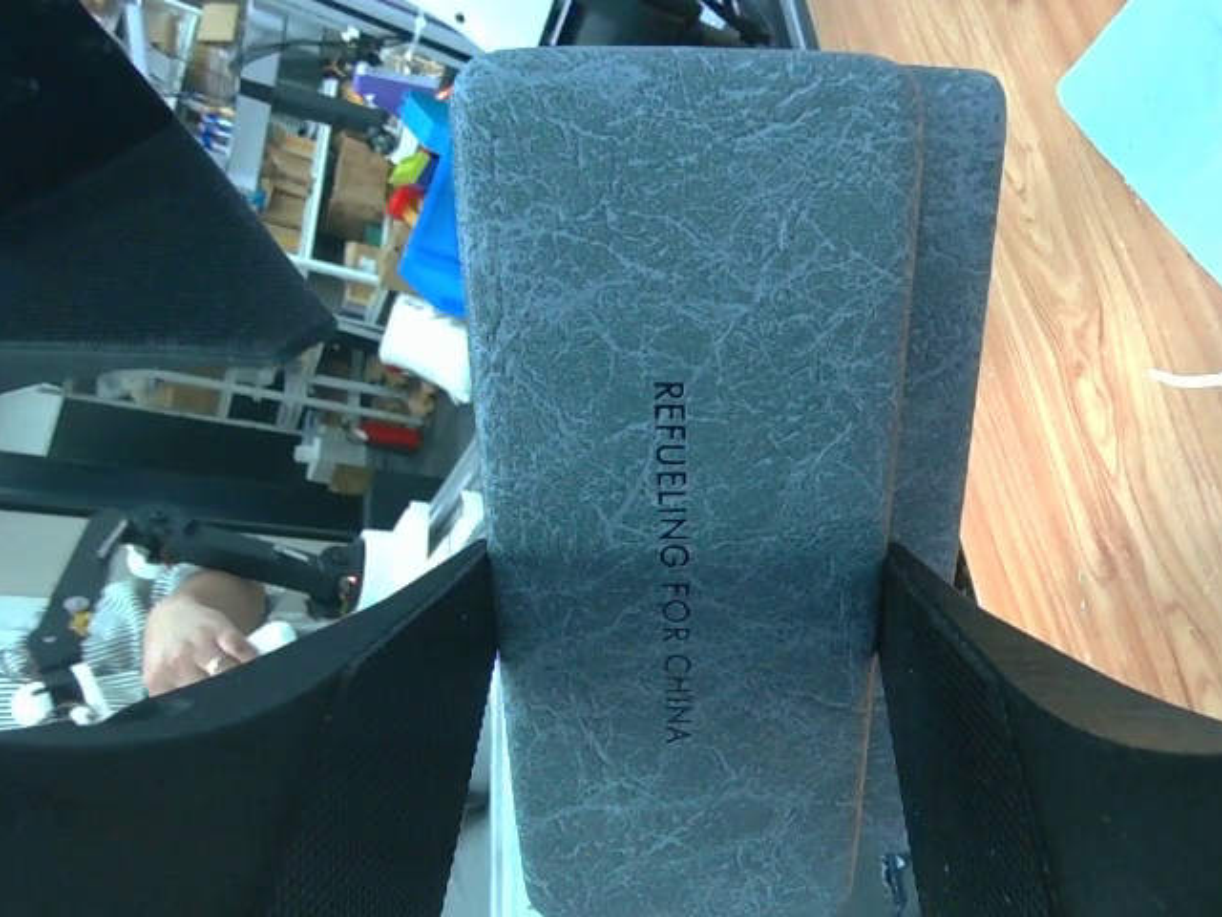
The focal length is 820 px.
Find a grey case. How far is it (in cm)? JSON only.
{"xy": [686, 182], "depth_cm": 11.2}
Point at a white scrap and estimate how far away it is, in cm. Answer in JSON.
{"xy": [1221, 381], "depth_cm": 26.1}
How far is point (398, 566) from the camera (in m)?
1.06
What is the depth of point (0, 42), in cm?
14.8
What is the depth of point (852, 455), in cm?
12.6
